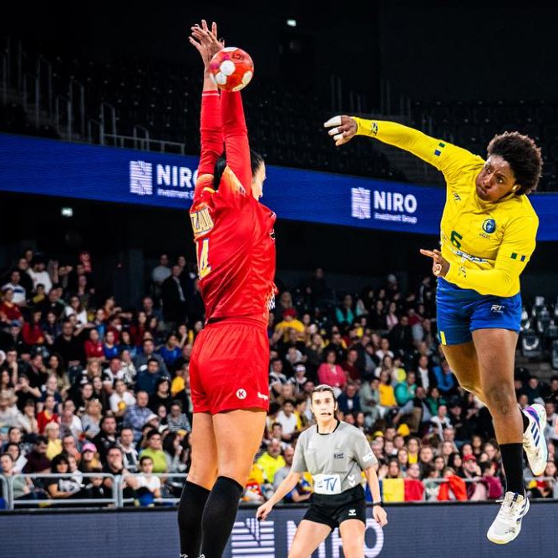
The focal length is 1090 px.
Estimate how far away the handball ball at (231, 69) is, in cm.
558.6
